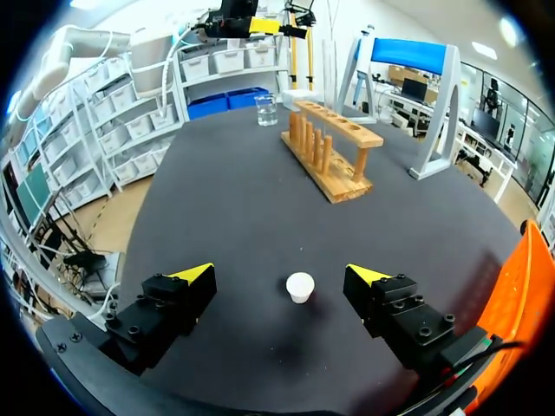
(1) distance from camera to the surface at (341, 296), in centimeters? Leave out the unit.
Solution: 14.2
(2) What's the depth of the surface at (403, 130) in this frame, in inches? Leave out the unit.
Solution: 89.9
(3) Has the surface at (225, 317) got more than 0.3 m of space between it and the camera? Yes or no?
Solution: no
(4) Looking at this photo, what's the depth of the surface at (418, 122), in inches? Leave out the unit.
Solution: 90.7
